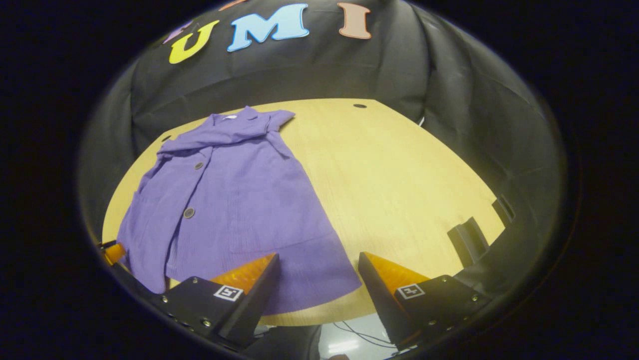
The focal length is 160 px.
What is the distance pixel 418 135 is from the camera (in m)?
0.38

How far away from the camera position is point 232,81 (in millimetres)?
480

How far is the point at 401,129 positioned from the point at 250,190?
0.44 m

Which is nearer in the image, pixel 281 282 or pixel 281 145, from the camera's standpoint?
pixel 281 282

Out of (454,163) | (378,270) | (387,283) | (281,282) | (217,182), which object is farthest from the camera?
(454,163)

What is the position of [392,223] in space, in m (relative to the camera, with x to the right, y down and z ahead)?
(0.095, 0.059, 0.192)

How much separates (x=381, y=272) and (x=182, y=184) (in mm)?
354

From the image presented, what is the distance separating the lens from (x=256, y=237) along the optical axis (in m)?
0.17

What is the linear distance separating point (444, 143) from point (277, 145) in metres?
0.71

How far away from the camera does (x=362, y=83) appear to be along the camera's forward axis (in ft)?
1.95

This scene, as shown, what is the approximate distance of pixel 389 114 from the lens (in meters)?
0.50

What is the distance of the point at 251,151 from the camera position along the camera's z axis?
0.989 feet

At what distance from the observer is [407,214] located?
0.20 meters

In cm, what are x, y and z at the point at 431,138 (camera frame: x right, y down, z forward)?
(33.0, -15.5, 37.5)

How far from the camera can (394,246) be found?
0.17 meters

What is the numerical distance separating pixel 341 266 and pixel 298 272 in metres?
0.05

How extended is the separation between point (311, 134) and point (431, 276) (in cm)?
38.7

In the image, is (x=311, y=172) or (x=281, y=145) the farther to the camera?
(x=281, y=145)

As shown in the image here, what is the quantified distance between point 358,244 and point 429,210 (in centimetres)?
13.2

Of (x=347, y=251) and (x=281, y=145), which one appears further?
(x=281, y=145)

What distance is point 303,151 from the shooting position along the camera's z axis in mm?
311

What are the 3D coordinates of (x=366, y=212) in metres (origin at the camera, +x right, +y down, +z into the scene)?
(0.063, 0.043, 0.207)

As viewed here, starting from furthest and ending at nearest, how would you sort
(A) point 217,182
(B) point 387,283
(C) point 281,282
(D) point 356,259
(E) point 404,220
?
(A) point 217,182, (E) point 404,220, (D) point 356,259, (C) point 281,282, (B) point 387,283
